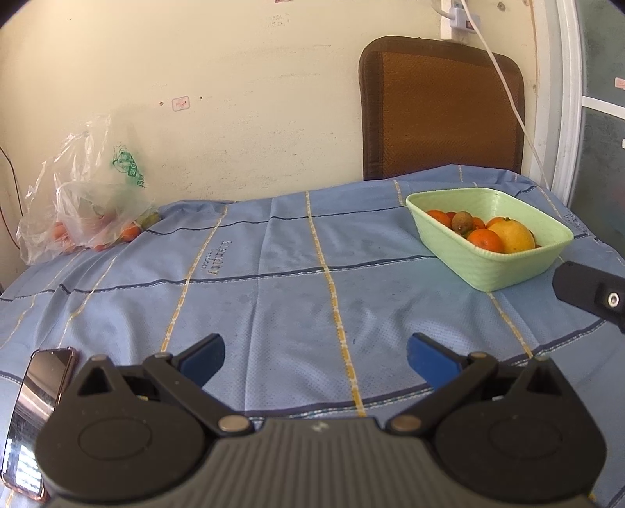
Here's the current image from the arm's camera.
**Question:** Is distance camera to the spot at <372, 317> smaller than 4.1 in?
**Answer:** No.

**Question:** What's nearer the camera in this picture, the spot at <328, 303> or the spot at <242, 100>?
**Answer:** spot at <328, 303>

**Question:** Depth comparison between the spot at <213, 211> and the spot at <485, 255>: which is farther?
**Answer:** spot at <213, 211>

**Question:** How far do you reckon the spot at <213, 211> is from the spot at <485, 255>, in inches? Digits only.
**Answer:** 17.7

**Question:** Which is the more faraway one, the spot at <433, 309> or the spot at <286, 56>?
**Answer:** spot at <286, 56>

**Question:** The spot at <372, 317> and the spot at <328, 303>: distance, in inches? Digits only.
**Answer:** 1.7

